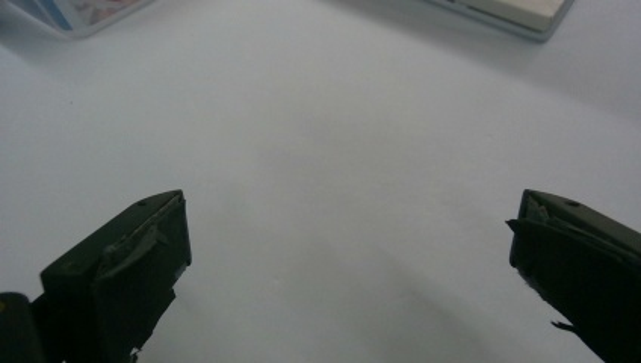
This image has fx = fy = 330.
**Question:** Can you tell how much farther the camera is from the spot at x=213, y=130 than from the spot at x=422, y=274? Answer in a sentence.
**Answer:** Compared with the spot at x=422, y=274, the spot at x=213, y=130 is farther from the lens by 0.043 m.

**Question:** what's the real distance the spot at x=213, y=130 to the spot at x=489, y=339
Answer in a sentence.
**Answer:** A string stretched from the spot at x=213, y=130 to the spot at x=489, y=339 would measure 0.154 m.

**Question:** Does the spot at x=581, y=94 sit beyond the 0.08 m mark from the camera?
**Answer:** yep

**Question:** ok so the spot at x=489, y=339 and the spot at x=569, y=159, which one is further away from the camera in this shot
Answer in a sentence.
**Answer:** Comparing the spot at x=569, y=159 and the spot at x=489, y=339, the more distant object is the spot at x=569, y=159.

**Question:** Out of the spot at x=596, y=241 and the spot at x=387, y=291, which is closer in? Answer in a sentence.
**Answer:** In this photo, of the spot at x=596, y=241 and the spot at x=387, y=291, the one closer to the camera is the spot at x=596, y=241.

